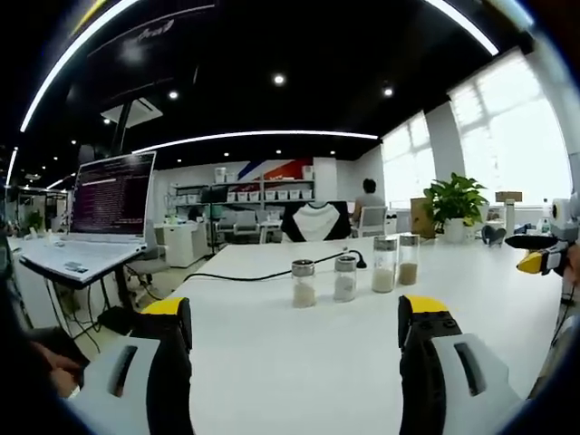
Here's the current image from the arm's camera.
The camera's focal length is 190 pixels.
<question>What depth does the camera see the point at (298, 289) at?</question>
<answer>Approximately 13.5 inches</answer>
<question>What depth does the camera see the point at (153, 144) at?</question>
<answer>Approximately 141.9 inches</answer>
<question>What depth does the camera see the point at (219, 343) at?</question>
<answer>Approximately 8.6 inches</answer>
<question>What depth does the camera see the point at (229, 246) at?</question>
<answer>Approximately 40.8 inches</answer>
<question>What depth does the camera see the point at (337, 161) at?</question>
<answer>Approximately 212.4 inches</answer>
<question>What depth does the camera see the point at (220, 351) at?</question>
<answer>Approximately 7.9 inches</answer>
<question>How far into the scene is the point at (196, 205), counting from the camera?</question>
<answer>Approximately 192.3 inches</answer>
